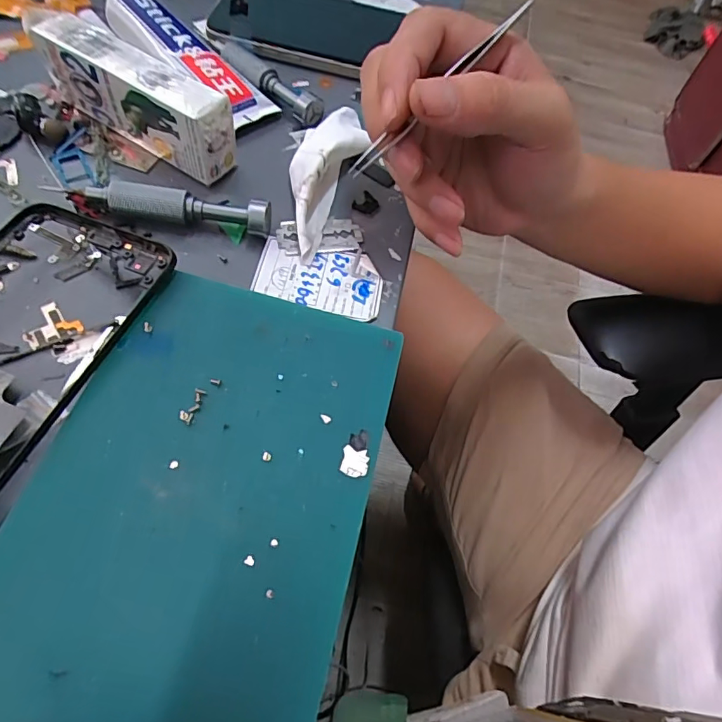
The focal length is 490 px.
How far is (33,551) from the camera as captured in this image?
15.0 cm

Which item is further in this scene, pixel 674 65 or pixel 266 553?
pixel 674 65

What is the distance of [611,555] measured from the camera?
1.043ft

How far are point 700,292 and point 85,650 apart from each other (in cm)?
44.7

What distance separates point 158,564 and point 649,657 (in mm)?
273

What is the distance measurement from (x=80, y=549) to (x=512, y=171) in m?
0.236

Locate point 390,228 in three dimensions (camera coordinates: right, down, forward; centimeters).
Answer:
(1.5, -6.9, 25.8)

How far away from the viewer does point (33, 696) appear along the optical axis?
5.18 inches

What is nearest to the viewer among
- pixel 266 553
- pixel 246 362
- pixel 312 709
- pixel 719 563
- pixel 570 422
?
pixel 312 709

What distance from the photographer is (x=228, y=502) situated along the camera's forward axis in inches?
6.42

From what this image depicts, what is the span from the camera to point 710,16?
6.207 ft

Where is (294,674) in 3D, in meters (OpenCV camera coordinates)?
(-0.019, 0.090, 0.142)

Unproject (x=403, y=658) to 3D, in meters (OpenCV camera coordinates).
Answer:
(0.067, 0.470, 0.782)

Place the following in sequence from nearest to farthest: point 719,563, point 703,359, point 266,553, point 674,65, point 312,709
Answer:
1. point 312,709
2. point 266,553
3. point 719,563
4. point 703,359
5. point 674,65

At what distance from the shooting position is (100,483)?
0.526ft

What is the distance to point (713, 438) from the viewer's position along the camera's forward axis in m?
0.296

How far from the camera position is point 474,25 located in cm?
21.6

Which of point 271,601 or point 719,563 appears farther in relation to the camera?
point 719,563

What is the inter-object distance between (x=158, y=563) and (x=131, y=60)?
0.758 ft

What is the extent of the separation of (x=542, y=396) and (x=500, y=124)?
0.292m

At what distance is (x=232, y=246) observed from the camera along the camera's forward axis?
24.0 cm

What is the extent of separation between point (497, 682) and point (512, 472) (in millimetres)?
159
